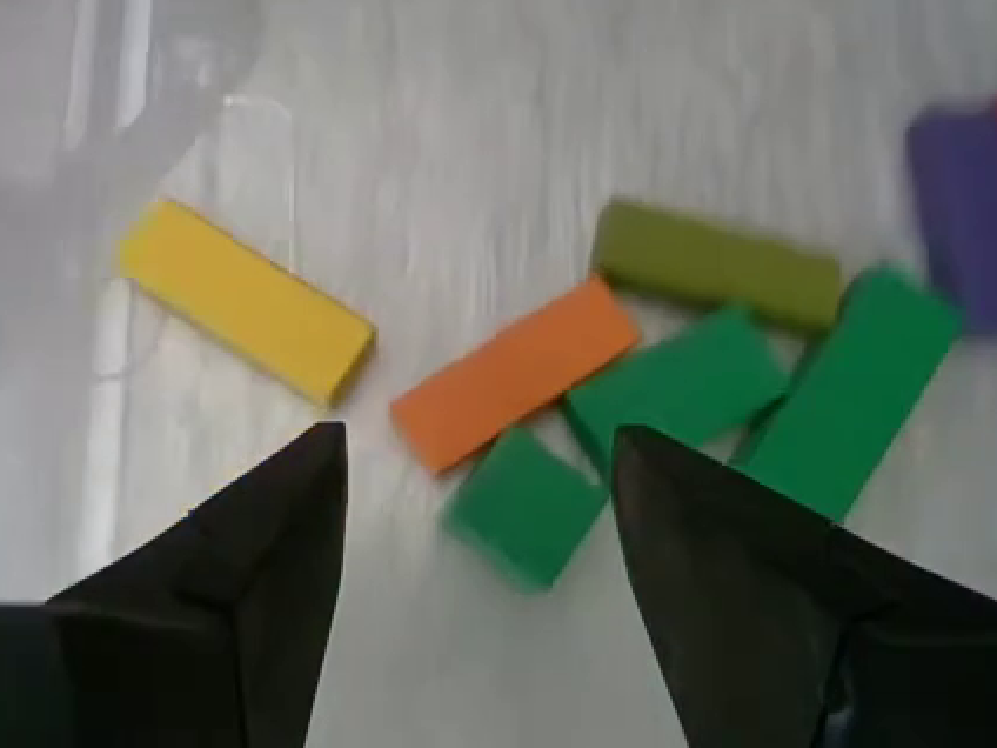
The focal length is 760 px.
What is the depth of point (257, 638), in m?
0.07
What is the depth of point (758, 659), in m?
0.07
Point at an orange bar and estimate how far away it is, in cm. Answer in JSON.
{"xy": [579, 332], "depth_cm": 21.8}
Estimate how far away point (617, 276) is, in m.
0.23
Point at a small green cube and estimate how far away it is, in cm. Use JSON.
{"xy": [527, 504], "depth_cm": 19.2}
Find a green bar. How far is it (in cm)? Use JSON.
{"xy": [814, 452], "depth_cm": 21.2}
